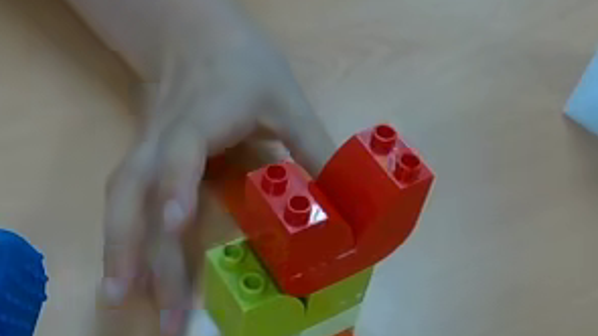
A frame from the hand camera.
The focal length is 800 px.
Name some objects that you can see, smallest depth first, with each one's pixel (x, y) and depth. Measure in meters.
red toy block: [292, 227]; 0.280 m
red toy block: [380, 185]; 0.287 m
green toy block: [347, 294]; 0.337 m

